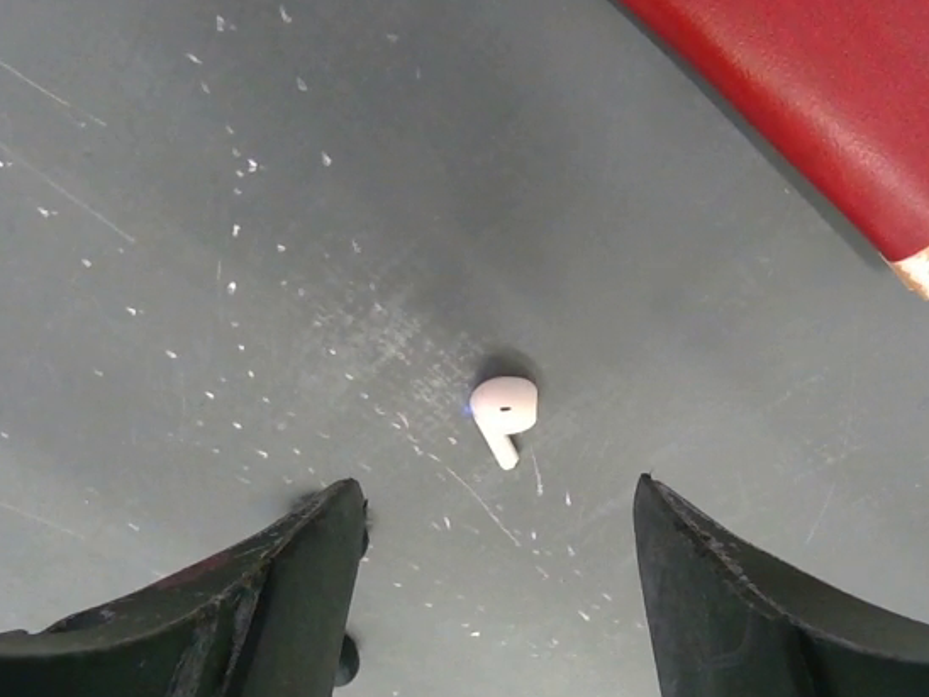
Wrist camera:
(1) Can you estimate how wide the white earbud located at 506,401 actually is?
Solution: Approximately 1.5 cm
